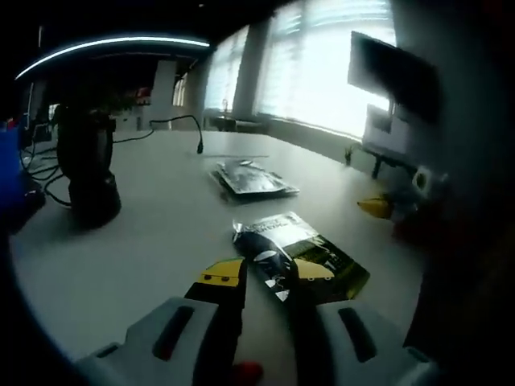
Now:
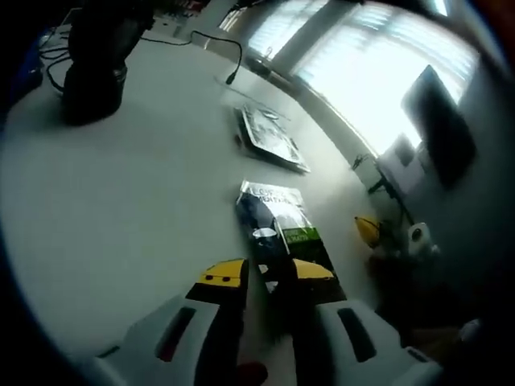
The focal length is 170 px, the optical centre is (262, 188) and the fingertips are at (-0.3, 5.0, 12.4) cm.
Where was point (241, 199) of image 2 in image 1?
[237, 238]
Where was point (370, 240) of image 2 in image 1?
[383, 213]
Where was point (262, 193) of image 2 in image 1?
[255, 227]
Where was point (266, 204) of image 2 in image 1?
[261, 234]
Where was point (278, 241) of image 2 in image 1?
[279, 258]
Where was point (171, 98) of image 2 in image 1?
[158, 185]
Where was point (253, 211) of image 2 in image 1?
[249, 243]
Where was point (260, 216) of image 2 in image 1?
[257, 245]
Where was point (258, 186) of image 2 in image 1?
[251, 223]
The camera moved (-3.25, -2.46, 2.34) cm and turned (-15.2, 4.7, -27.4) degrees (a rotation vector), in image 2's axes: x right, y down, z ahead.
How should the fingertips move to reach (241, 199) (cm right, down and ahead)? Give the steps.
Match in image 1: (237, 238)
Lens distortion: small
Without the rotation = (237, 238) rotated by (15.2, -4.7, 27.4) degrees = (214, 174)
Shift in x = 214 - 241 = -27 px
Pixels from centre = 214 - 262 = -48 px
Depth = (focal length * move right - pixels from centre * move ahead) / shift = (170 * (-3.25) - (-48) * 2.34) / (-27) = (-552.5 - (-112.32)) / (-27) = -440.18 / (-27) = 16.3 cm
Right of the camera = (x - centre x) * depth / focal length = (241 - 262) * 16.3 / 170 = -2.0 cm
Down from the camera = (y - centre y) * depth / focal length = (199 - 188) * 16.3 / 170 = 1.1 cm
From the fingertips = (right, down, depth) - fingertips = (-2.0, 1.1, 16.3) - (-0.3, 5.0, 12.4) = (-1.7, -3.9, 3.9) cm
Would closing now pinch that exact spot? no
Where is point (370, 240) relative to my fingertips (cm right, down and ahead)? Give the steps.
Match in image 1: (383, 213)
Lens distortion: too large to triangulate
Depth by eye ~ 24.4 cm
Right of the camera ~ 18.8 cm
Down from the camera ~ 9.2 cm
From the fingertips = (right, down, depth) - fingertips = (18.8, 9.2, 24.4) - (-0.3, 5.0, 12.4) = (19.1, 4.2, 12.0) cm
Would closing now pinch that exact spot? no
